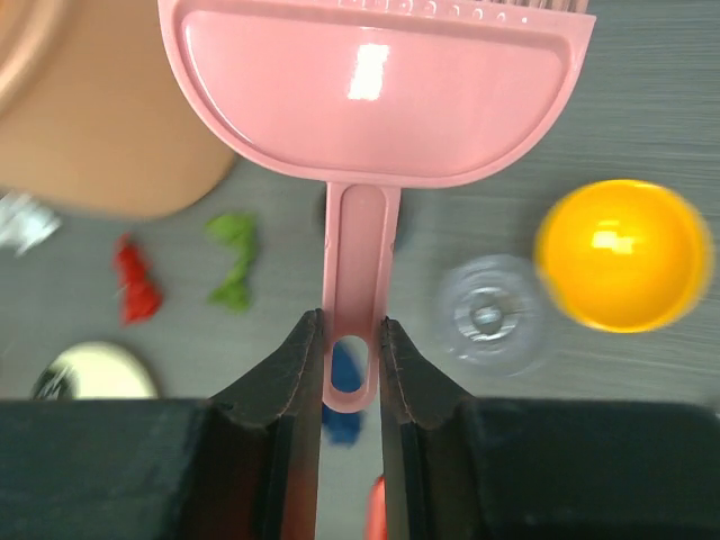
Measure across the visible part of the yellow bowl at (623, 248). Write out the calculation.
True span ≈ 11.1 cm
Opposite edges: (593, 183), (659, 326)
Span in the image = √((659 − 593)² + (326 − 183)²) = 157 px
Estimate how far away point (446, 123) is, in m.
0.12
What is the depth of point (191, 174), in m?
0.39
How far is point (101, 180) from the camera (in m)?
0.32
